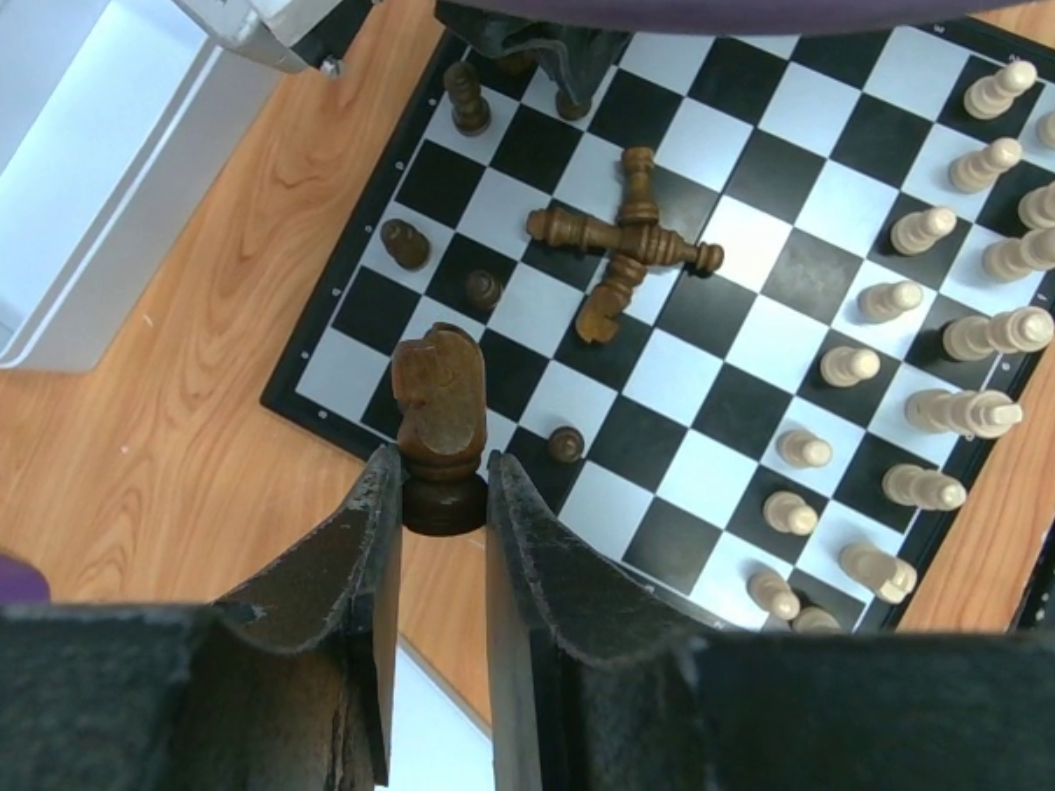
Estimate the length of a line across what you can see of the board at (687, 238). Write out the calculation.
Real size: about 27.3 cm
Edges: (411, 103), (997, 390)
Size in pixels = sqrt((997 - 411)^2 + (390 - 103)^2) = 653 px
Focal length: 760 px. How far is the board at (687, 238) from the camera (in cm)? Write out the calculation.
Depth = focal length * real size / size in pixels = 760 * 27.3 / 653 = 31.8 cm
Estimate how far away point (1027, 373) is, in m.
0.30
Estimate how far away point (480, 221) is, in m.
0.33
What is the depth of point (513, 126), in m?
0.33
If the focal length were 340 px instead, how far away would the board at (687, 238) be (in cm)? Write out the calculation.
Depth = focal length * real size / size in pixels = 340 * 27.3 / 653 = 14.2 cm
